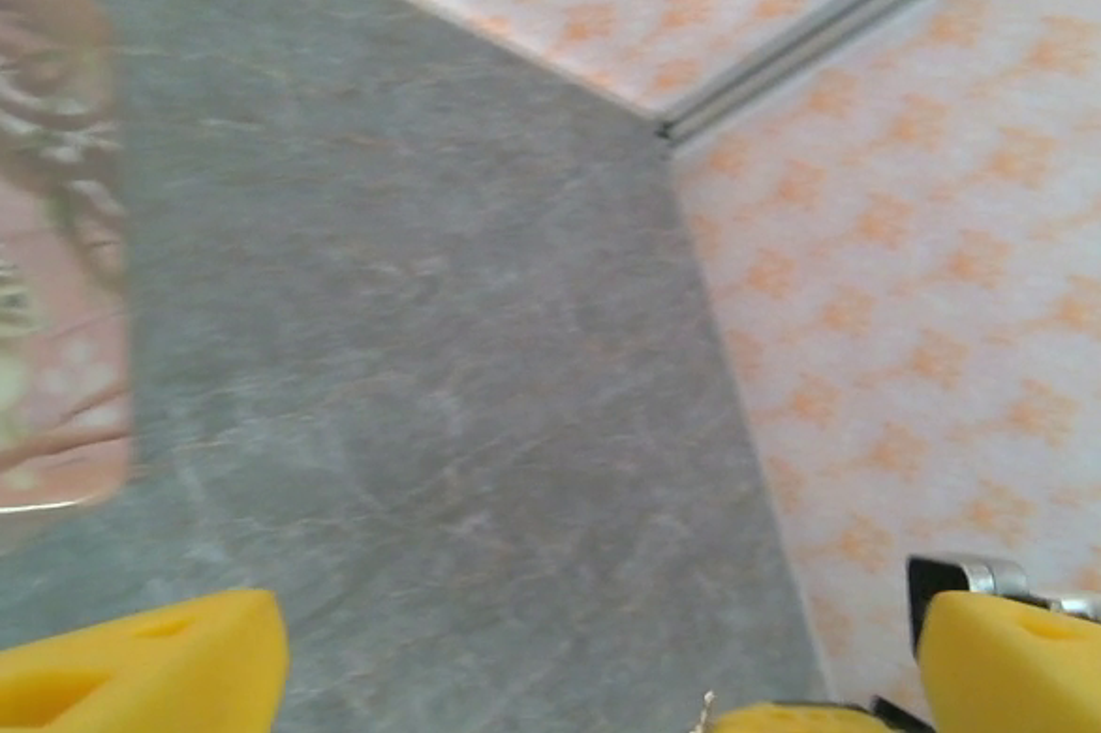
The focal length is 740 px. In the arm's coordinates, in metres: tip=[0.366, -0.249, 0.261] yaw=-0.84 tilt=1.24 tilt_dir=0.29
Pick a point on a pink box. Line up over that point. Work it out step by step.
Pink box: at (57, 275)
Spot straight below the gripper: below the image
Gap right in the image ≈ -0.051 m
Gap up in the image ≈ 0.112 m
Image right, in the arm's axes = (cos(yaw), sin(yaw)) = (cos(-0.84), sin(-0.84)) = (0.667, -0.745)
Image up, in the arm's axes = (-sin(yaw), cos(yaw)) = (0.745, 0.667)
Move = gap right × image right + gap up × image up = -0.051 × (0.667, -0.745) + 0.112 × (0.745, 0.667) = (0.049, 0.113) m
Target = tip + move = (0.366, -0.249) + (0.049, 0.113) = (0.415, -0.136) m
Distance to move = √(0.049² + 0.113²) = 0.123 m
Lined up to begin with (within 0.02 m)? 0.123 ≥ 0.02, so no
